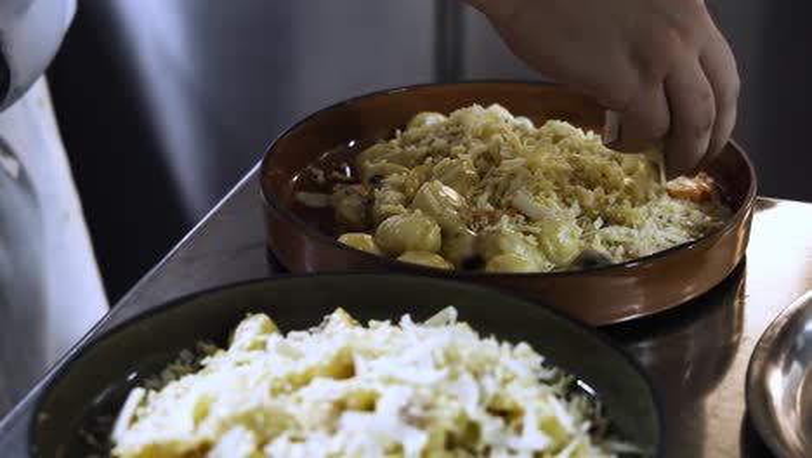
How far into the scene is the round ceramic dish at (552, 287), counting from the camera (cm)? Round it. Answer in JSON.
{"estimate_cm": 73}

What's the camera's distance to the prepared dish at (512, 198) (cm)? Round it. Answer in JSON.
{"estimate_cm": 83}

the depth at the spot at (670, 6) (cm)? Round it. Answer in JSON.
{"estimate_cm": 78}

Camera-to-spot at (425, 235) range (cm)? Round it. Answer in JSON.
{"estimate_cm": 78}

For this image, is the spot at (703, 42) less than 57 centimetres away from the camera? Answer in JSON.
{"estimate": false}

